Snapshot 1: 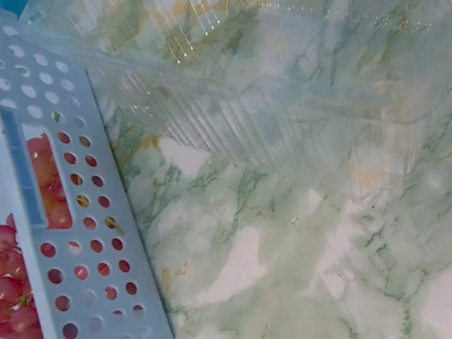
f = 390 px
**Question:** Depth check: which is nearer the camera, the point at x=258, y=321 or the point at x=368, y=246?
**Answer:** the point at x=368, y=246

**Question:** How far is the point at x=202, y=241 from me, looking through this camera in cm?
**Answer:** 25.6 centimetres

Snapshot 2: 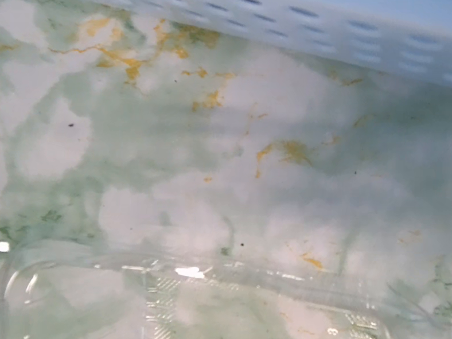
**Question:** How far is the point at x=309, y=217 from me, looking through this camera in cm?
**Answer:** 14.9 centimetres

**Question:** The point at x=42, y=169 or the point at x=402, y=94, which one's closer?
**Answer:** the point at x=402, y=94

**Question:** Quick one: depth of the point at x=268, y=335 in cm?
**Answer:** 15.5 centimetres

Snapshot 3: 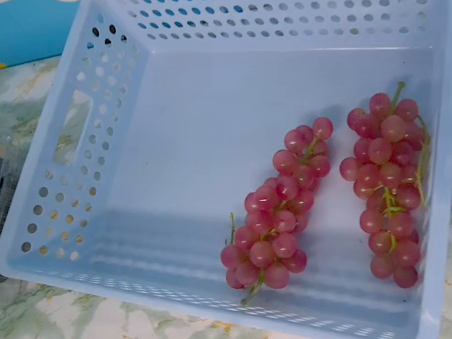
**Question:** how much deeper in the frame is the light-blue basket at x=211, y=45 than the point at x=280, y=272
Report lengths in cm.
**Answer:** 12.9 centimetres

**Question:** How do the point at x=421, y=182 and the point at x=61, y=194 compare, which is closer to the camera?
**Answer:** the point at x=421, y=182

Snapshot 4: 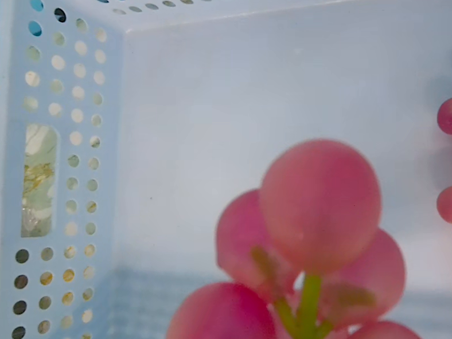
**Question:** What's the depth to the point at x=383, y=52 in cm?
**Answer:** 22.5 centimetres

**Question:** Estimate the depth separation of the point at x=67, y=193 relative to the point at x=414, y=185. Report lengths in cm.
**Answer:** 8.8 centimetres

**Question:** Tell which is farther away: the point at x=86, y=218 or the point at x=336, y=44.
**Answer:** the point at x=86, y=218

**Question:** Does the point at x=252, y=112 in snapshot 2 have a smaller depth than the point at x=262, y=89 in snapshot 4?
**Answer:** yes

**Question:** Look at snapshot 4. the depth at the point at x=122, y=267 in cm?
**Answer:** 31.3 centimetres

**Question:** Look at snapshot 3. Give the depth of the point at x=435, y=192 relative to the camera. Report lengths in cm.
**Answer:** 20.9 centimetres

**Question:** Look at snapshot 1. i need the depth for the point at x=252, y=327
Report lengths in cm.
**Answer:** 22.9 centimetres

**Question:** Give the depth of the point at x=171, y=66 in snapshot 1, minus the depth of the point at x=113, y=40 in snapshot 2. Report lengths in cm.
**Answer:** 10.3 centimetres

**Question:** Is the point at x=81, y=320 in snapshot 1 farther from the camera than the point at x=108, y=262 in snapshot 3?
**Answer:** no

